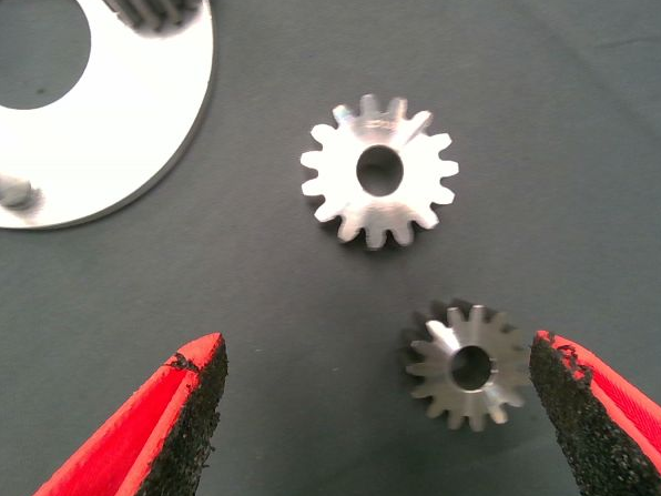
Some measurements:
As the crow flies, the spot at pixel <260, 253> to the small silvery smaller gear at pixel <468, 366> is 8.6 cm.
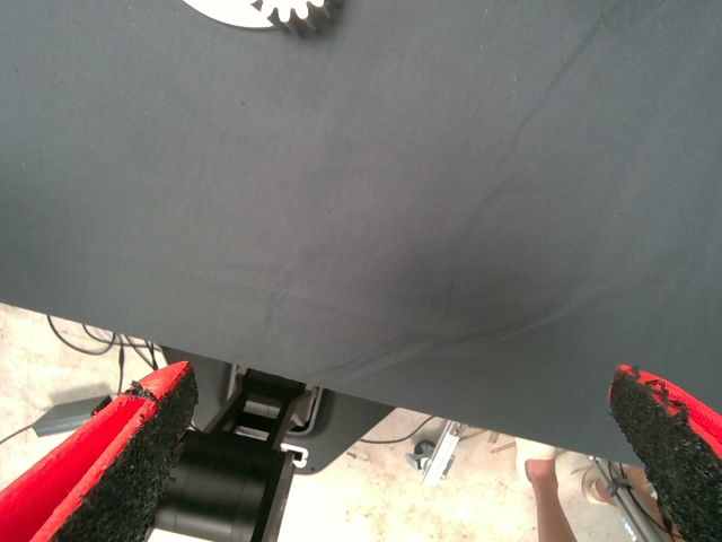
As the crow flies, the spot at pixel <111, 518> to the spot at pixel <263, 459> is 55.2 cm.
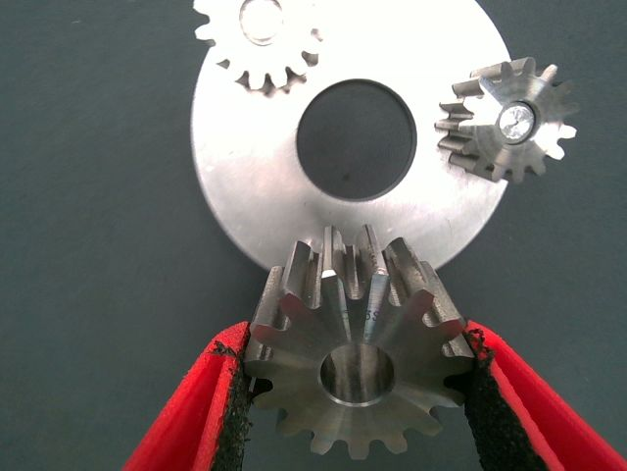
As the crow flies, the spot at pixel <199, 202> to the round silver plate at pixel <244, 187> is 2.4 cm.
